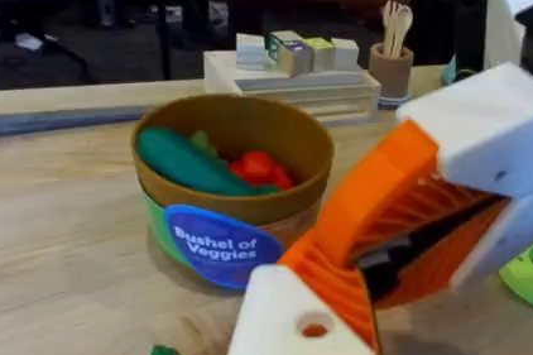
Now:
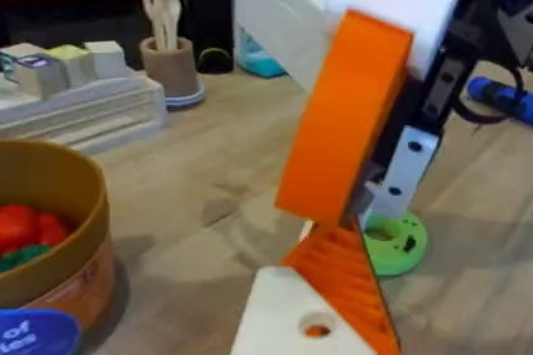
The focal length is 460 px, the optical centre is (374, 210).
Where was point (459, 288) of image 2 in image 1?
out of view
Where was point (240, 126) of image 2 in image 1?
hidden
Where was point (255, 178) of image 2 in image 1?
hidden
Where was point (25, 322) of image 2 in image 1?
[254, 240]
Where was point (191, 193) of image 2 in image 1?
hidden
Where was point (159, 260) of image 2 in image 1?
hidden
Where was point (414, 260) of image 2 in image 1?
out of view
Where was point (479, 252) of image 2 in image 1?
out of view
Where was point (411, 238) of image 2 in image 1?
out of view
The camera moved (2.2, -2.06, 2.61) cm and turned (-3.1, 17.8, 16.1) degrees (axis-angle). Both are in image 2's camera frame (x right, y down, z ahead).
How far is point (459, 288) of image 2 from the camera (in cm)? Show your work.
Same point in image 1: out of view, so can't triangulate
Depth by eye: about 40.2 cm
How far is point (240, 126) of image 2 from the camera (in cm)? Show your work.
Same point in image 1: hidden, so can't triangulate
Depth by eye: about 56.2 cm
